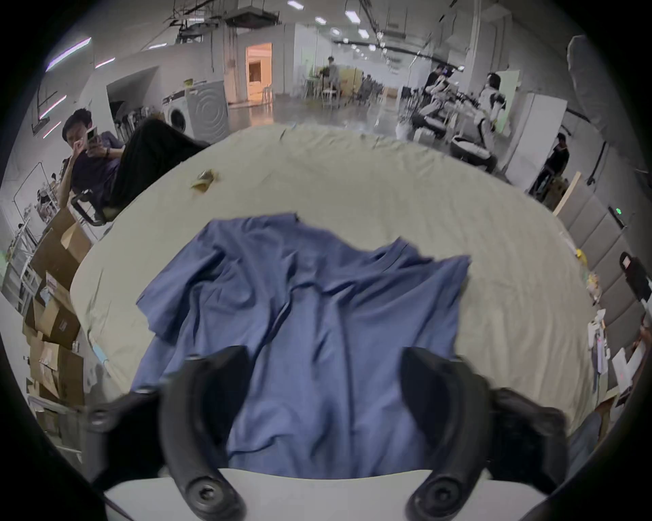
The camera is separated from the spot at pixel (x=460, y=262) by 270 millimeters.
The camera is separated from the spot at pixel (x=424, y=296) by 239 millimeters.
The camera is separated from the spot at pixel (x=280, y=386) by 180 millimeters.
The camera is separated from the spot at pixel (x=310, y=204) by 388 millimeters.
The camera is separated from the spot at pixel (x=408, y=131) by 2917 millimeters.
